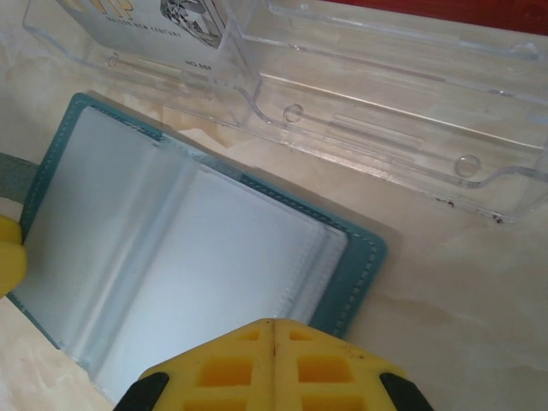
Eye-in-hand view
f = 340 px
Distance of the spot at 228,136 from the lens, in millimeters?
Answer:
135 mm
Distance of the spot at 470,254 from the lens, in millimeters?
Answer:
102 mm
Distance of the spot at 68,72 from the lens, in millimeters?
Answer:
171 mm
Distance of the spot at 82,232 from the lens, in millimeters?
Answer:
147 mm
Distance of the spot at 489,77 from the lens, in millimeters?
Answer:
106 mm
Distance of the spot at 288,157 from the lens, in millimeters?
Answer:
125 mm
